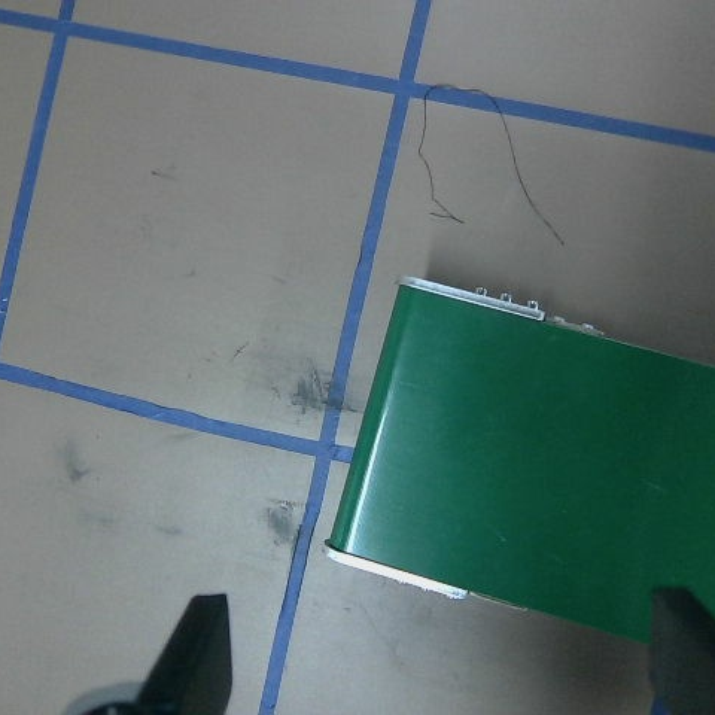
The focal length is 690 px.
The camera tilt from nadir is 8°.
